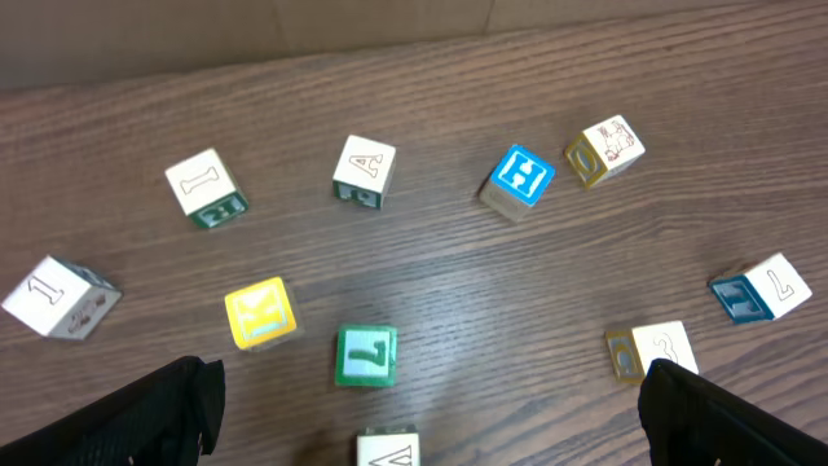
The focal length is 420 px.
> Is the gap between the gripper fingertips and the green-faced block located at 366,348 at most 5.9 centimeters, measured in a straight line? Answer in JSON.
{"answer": false}
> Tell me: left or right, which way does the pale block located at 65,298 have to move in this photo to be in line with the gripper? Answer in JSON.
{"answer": "right"}
